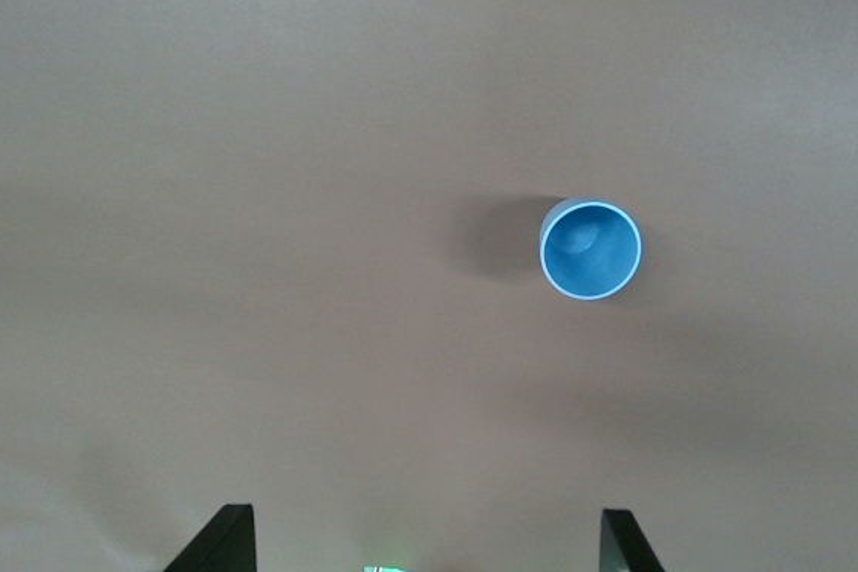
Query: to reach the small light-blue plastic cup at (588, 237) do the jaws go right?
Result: Yes.
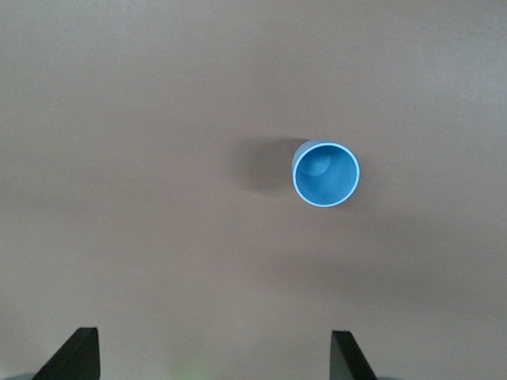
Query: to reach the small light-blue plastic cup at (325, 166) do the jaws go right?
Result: Yes.
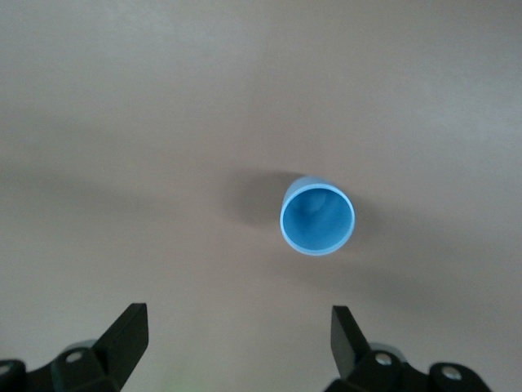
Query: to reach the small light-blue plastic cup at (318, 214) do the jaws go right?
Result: Yes.
